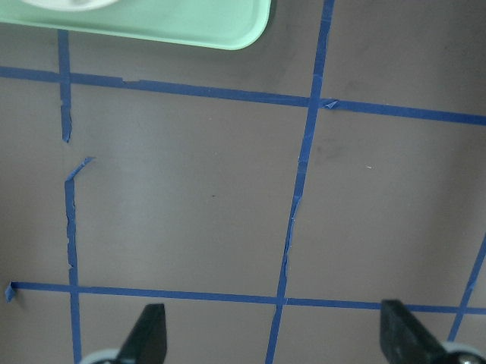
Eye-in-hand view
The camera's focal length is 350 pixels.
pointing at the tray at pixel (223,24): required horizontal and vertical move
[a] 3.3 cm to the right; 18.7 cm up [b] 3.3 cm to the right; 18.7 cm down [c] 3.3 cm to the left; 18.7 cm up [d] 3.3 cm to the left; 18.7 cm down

c

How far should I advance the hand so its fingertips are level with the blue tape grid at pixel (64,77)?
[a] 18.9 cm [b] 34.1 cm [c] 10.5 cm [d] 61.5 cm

a

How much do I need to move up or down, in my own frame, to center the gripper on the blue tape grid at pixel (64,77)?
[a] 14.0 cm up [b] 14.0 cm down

a

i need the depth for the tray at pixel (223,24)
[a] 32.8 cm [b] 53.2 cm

a

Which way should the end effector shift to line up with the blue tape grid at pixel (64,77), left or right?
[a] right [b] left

b

